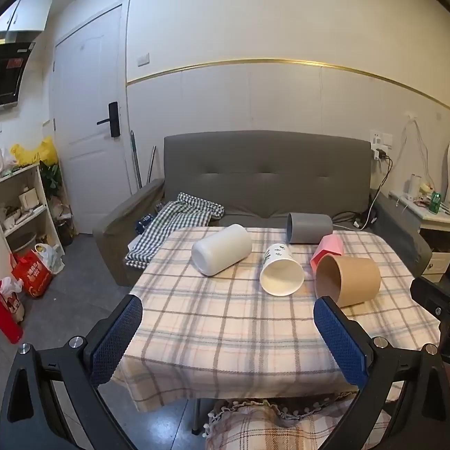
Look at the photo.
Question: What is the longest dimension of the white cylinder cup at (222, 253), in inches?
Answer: about 4.7 inches

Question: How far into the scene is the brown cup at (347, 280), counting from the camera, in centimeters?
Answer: about 25.6 centimeters

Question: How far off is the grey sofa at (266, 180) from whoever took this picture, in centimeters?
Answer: about 105.2 centimeters

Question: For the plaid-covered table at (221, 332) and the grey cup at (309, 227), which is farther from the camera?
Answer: the grey cup

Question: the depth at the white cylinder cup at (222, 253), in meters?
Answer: about 0.381 meters

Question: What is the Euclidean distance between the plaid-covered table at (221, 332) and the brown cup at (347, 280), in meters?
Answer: about 0.192 meters

